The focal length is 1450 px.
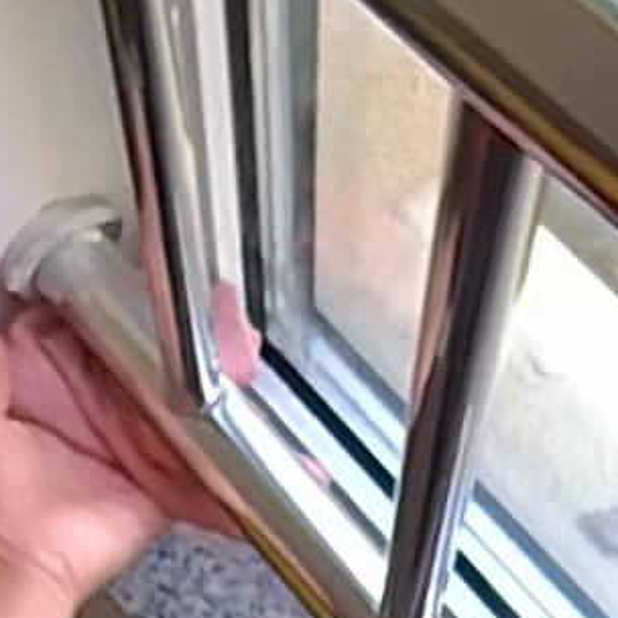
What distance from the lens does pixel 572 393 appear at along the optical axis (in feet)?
2.56

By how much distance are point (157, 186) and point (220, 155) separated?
0.400ft

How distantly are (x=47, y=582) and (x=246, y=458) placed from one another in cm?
9.7

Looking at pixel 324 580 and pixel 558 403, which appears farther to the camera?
pixel 558 403

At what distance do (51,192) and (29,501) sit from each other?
0.442 feet

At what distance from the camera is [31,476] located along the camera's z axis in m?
0.56

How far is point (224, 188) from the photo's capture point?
592 millimetres

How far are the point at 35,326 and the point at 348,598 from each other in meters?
0.18

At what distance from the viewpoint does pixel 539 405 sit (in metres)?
0.77

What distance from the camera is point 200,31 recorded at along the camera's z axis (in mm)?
507

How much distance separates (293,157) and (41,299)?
127mm

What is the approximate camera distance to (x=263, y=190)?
2.031 feet

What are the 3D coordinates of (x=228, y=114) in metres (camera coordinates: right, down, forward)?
(-0.031, -0.074, 0.554)

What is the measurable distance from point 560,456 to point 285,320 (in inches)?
6.25

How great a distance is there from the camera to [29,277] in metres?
0.63

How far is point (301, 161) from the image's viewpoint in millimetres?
646

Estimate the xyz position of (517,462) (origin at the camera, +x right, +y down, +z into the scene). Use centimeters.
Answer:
(10.6, 7.8, 73.8)

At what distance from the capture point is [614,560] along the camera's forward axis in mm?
717

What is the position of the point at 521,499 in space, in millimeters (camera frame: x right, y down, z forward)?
(106, 94, 723)

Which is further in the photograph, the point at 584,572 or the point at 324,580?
the point at 584,572
